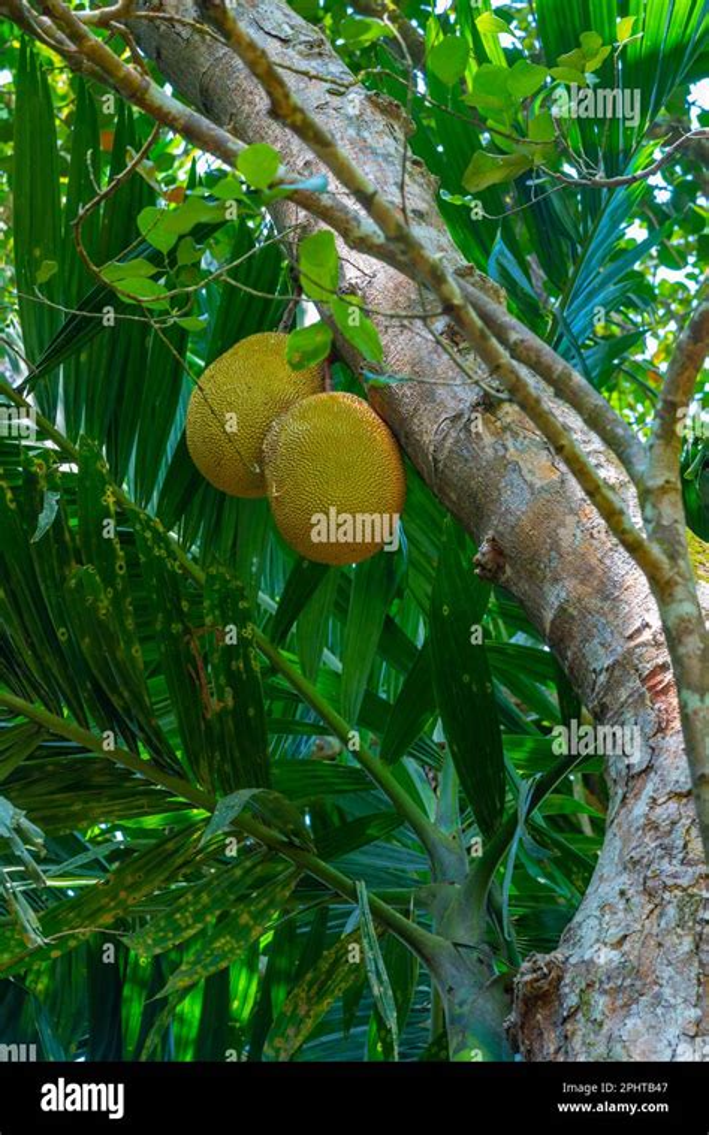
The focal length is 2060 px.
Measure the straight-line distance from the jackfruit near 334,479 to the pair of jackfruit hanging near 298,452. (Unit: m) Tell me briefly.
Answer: It comes to 0.10 m.
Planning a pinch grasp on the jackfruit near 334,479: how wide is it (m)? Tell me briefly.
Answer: 0.27 m
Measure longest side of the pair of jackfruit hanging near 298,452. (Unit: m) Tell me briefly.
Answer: 0.50 m.
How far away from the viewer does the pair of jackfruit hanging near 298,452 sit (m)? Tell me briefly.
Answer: It's roughly 3.99 m from the lens.
